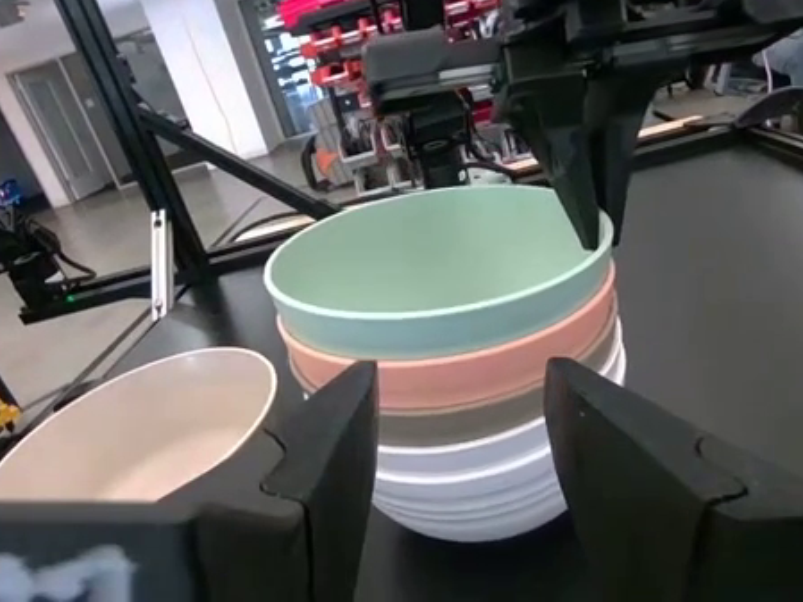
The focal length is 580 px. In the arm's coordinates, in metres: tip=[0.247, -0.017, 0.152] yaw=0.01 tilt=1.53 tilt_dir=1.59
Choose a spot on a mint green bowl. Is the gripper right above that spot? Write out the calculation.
Mint green bowl: pixel (431, 274)
Spot straight below the gripper: below the picture
Offset right in the picture ≈ -0.013 m
Offset up in the picture ≈ 0.206 m
Picture right, in the arm's axes = (cos(yaw), sin(yaw)) = (cos(0.01), sin(0.01)) = (1.000, 0.010)
Picture up, in the arm's axes = (-sin(yaw), cos(yaw)) = (-0.010, 1.000)
Move = offset right × picture right + offset up × picture up = -0.013 × (1.000, 0.010) + 0.206 × (-0.010, 1.000) = (-0.015, 0.206) m
Target = tip + move = (0.247, -0.017) + (-0.015, 0.206) = (0.232, 0.189) m
Length of the move = √((-0.015)² + 0.206²) = 0.207 m
Lined up (within 0.02 m)? 0.207 ≥ 0.02, so no
